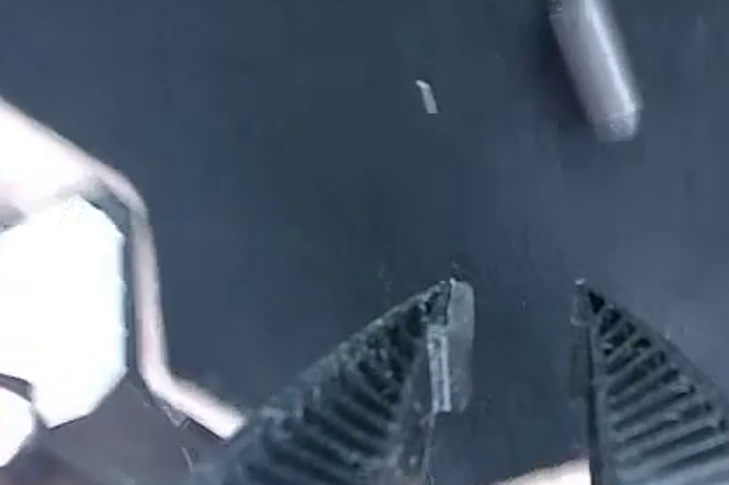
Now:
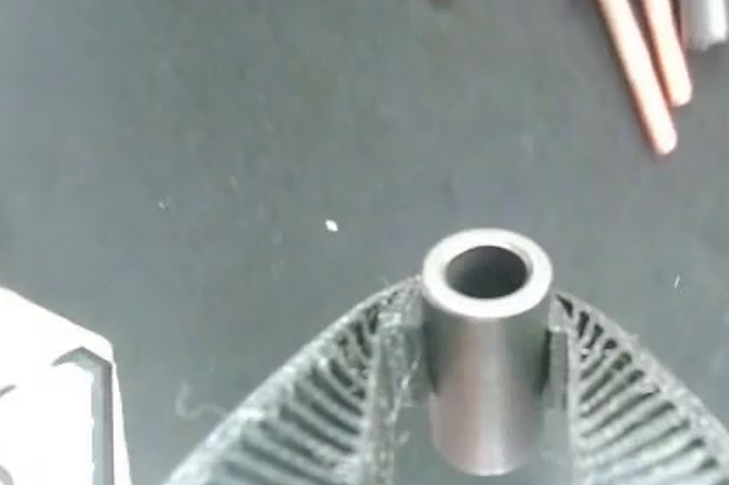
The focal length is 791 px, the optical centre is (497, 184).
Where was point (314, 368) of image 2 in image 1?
on the gripper
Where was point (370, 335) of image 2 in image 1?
on the gripper
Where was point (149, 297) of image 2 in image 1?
[199, 151]
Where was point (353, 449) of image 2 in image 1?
on the gripper
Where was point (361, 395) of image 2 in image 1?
on the gripper
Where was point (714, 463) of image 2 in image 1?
on the gripper
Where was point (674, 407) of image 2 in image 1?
on the gripper
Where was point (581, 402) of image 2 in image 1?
on the gripper
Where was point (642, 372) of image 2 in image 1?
on the gripper
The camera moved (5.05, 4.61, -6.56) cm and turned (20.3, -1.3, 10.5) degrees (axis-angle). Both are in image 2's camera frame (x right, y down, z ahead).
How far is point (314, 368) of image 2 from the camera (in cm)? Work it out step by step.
Same point in image 1: it moves with the camera, so can't triangulate
Estimated depth ≈ 10.5 cm
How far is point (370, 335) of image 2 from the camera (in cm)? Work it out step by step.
Same point in image 1: it moves with the camera, so can't triangulate
Estimated depth ≈ 11.5 cm
